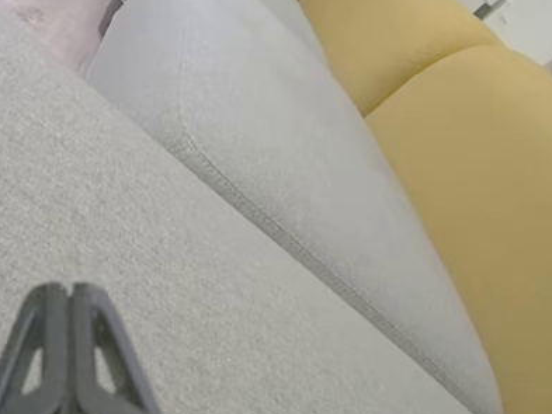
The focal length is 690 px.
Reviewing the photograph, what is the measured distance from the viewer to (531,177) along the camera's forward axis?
1.238 m

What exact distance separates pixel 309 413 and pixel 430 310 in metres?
0.526

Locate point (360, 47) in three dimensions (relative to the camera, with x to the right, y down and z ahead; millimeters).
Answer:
(212, -434, 2049)

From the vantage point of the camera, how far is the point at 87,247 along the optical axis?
0.882 ft

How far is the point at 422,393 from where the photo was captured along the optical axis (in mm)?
490

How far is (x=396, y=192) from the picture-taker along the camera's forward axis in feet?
3.764

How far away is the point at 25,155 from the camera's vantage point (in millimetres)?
279

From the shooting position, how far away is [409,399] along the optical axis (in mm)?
454

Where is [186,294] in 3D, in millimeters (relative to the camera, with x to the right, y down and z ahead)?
(-39, 39, 310)

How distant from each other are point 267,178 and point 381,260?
0.173 meters

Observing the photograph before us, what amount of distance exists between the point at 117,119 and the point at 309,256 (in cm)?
32.8

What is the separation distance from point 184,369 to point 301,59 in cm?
107.3

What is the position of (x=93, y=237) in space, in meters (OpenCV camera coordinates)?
(-0.074, 0.012, 0.277)

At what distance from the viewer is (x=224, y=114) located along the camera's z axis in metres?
0.731

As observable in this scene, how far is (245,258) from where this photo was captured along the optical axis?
0.404 meters

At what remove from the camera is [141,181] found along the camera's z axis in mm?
359
